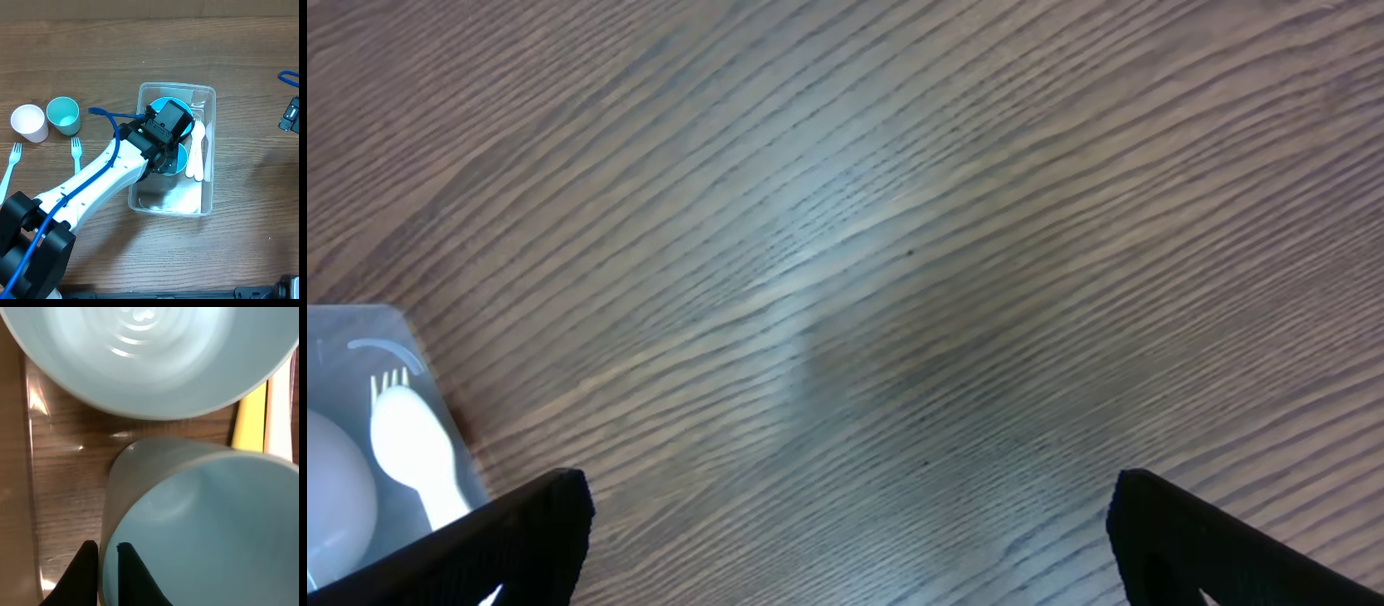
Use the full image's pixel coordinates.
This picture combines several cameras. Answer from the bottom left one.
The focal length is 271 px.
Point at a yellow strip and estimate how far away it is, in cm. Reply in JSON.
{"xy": [250, 415], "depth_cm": 15.7}
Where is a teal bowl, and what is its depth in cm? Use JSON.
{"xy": [150, 348], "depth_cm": 14.1}
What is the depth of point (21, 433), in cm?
15.9
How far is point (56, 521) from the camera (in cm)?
16.8
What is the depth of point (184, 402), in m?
0.113
